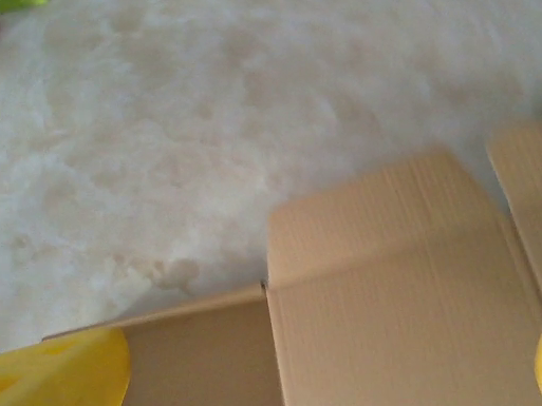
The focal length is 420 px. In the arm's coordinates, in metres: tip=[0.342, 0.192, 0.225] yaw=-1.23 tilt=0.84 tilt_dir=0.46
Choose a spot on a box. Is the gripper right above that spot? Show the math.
Box: at (395, 324)
Going straight down, the gripper lands at: (365, 354)
Offset right in the image ~ 0.017 m
Offset up in the image ~ 0.015 m
Image right, in the arm's axes = (cos(yaw), sin(yaw)) = (cos(-1.23), sin(-1.23)) = (0.334, -0.942)
Image up, in the arm's axes = (-sin(yaw), cos(yaw)) = (0.942, 0.334)
Move = offset right * image right + offset up * image up = 0.017 * (0.334, -0.942) + 0.015 * (0.942, 0.334) = (0.020, -0.011) m
Goal = tip + move = (0.342, 0.192) + (0.020, -0.011) = (0.362, 0.181) m
Length of the move = sqrt(0.020**2 + (-0.011)**2) = 0.023 m
Lined up (within 0.02 m)? 0.023 >= 0.02, so no
